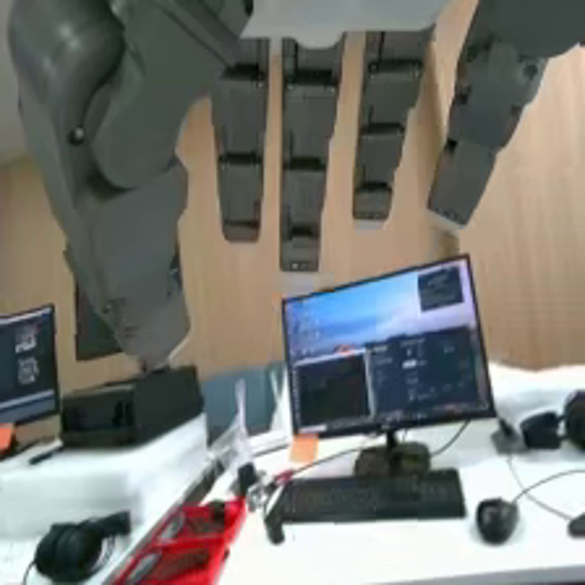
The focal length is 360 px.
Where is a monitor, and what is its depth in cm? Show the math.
Pixel: (400, 351)
Endpoints: (289, 365), (482, 335)
Size in pixels = √((482 − 289)² + (365 − 335)²) = 195 px
Actual size ≈ 52.8 cm
Distance = focal length × actual size / size in pixels = 360 × 52.8 / 195 = 97.5 cm
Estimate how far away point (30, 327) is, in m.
1.380
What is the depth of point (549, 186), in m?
2.241
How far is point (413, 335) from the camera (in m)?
0.965
